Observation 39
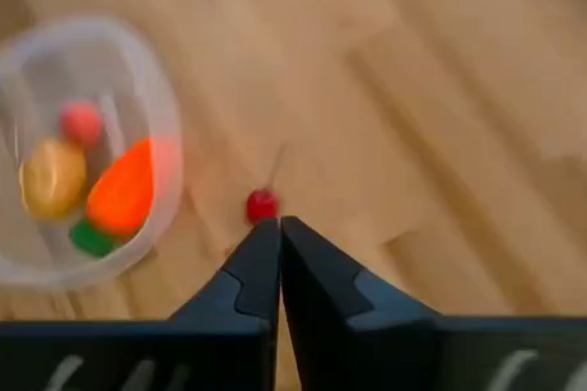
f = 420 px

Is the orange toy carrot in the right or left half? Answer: Left.
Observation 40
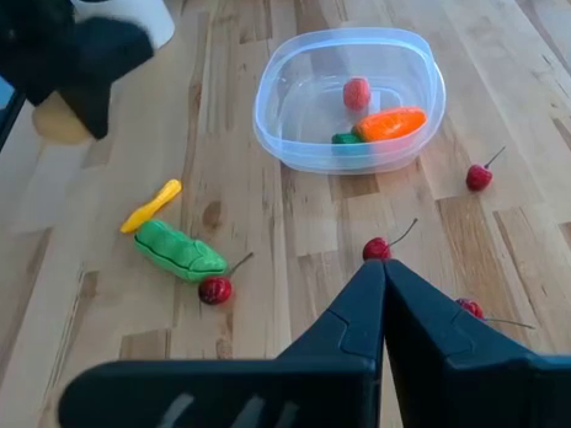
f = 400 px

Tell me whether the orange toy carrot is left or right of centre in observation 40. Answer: Right.
